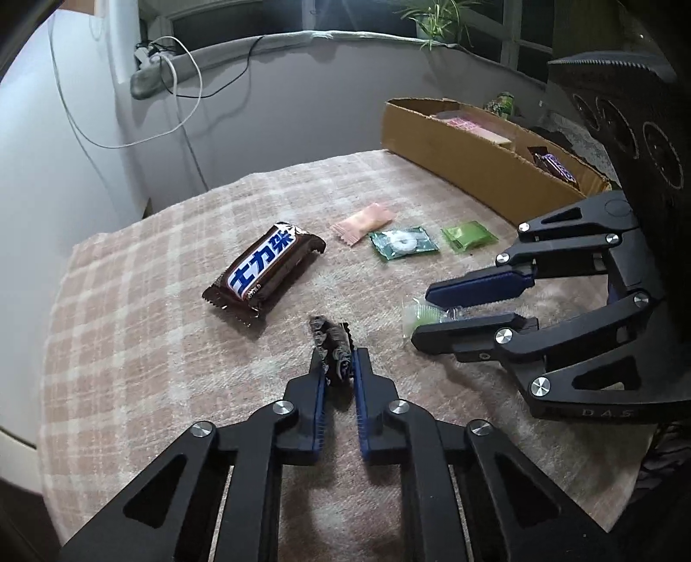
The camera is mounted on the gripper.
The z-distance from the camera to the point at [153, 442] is 0.088 meters.
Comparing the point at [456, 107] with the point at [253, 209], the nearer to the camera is the point at [253, 209].
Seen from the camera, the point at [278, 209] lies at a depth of 0.203 meters.
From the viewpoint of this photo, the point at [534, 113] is 0.769 meters away.
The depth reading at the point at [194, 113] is 0.429 meters.
